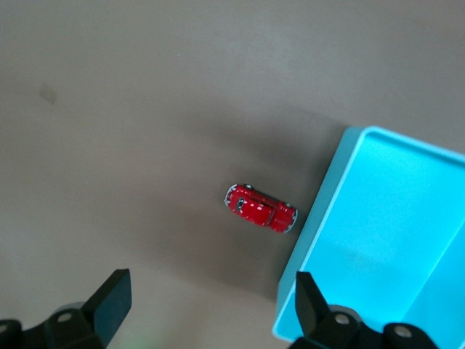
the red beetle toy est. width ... 4.8 centimeters
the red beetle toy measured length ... 11.4 centimeters
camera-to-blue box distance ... 45.0 centimeters
